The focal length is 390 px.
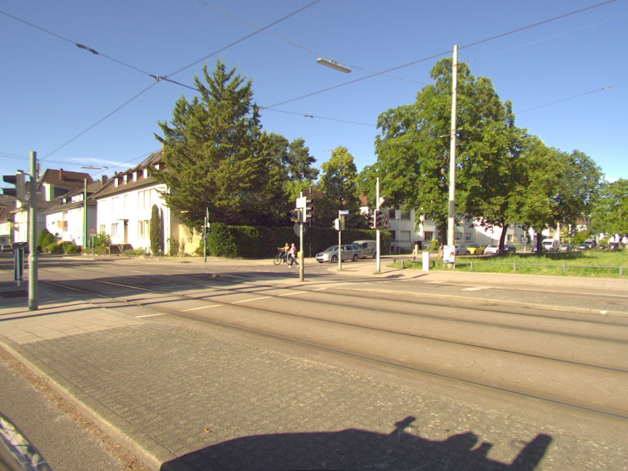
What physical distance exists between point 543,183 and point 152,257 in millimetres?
31518

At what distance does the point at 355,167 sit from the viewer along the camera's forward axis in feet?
156

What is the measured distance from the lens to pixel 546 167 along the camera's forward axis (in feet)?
78.6

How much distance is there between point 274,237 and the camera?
36116 millimetres

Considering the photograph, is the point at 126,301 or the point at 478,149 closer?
the point at 126,301

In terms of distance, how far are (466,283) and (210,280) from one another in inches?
403

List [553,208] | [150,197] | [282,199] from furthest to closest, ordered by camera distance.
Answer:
[150,197]
[282,199]
[553,208]

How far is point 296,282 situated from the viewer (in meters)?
14.2

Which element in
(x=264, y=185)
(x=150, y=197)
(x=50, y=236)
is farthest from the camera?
(x=50, y=236)

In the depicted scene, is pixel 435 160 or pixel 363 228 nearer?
pixel 435 160

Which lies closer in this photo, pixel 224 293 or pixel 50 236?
pixel 224 293

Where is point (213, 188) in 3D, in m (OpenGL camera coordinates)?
(-9.22, 4.20, -36.06)

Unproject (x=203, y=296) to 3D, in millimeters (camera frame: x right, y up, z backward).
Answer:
(-3008, -1632, -10709)

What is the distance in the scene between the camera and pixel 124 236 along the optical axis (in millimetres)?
46097

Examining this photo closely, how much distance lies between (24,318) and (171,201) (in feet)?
81.0

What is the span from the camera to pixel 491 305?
878cm

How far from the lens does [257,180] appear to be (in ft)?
117

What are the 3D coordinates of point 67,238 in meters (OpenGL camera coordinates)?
(-41.45, -0.43, -66.25)

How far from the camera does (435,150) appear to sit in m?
22.5

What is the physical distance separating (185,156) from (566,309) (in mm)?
31020

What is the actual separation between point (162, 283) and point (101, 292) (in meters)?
2.77

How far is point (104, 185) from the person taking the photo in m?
65.2

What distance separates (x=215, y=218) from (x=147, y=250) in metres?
7.59
